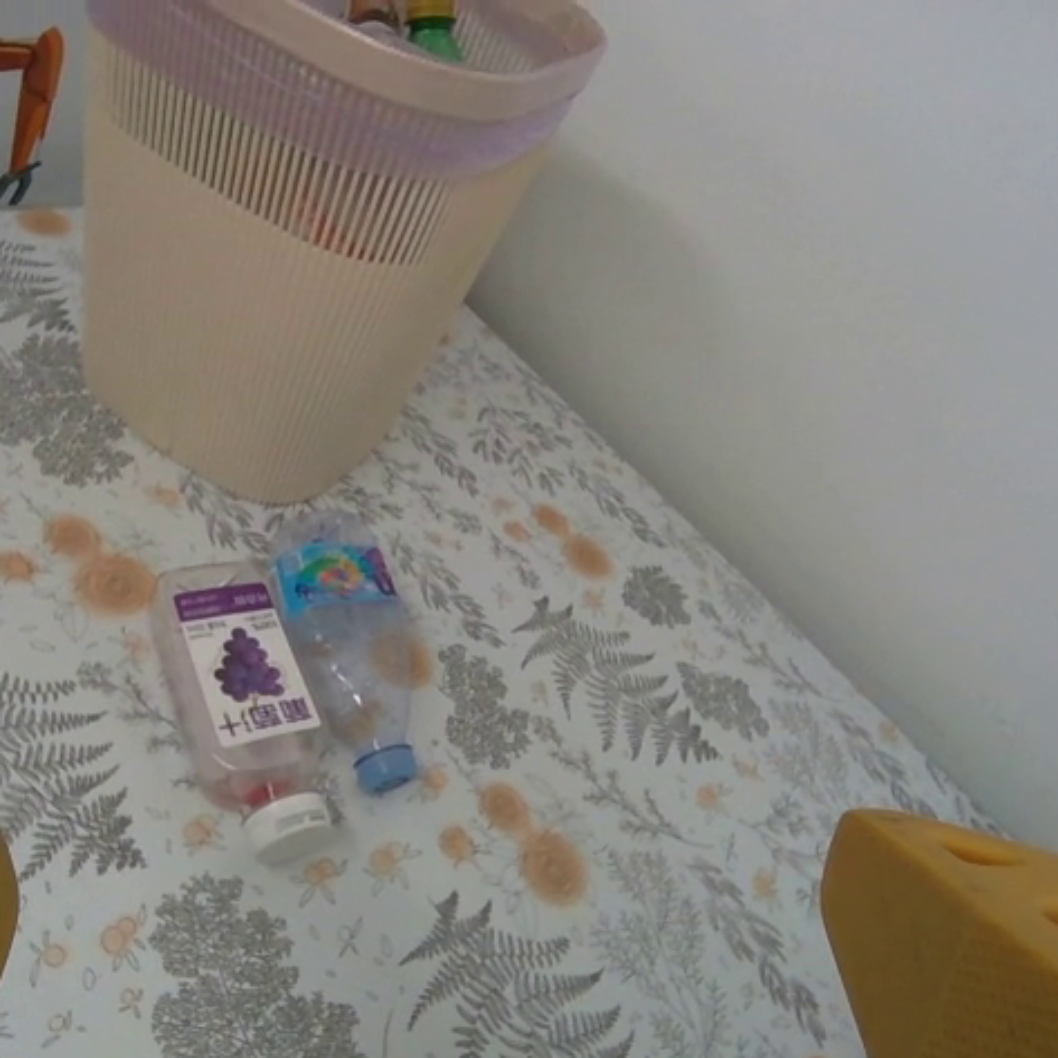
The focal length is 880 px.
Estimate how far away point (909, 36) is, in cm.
57.7
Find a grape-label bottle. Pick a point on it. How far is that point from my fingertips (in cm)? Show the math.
Where the fingertips would meet: pixel (419, 856), depth ≈ 9.4 cm
Grape-label bottle: pixel (244, 705), depth ≈ 43.6 cm
Ahead = object depth - fingertip depth = 43.6 - 9.4 = 34.2 cm
Right of the fingertips ≈ -8.4 cm
Down from the fingertips ≈ 5.0 cm
Total distance = √(ahead² + right² + down²) = √(34.2² + (-8.4)² + 5.0²) = 35.6 cm
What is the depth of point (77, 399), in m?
0.590
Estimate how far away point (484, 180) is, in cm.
42.9
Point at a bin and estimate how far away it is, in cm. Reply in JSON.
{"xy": [305, 184], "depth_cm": 41.6}
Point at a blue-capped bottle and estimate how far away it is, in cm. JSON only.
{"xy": [350, 625], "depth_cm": 48.8}
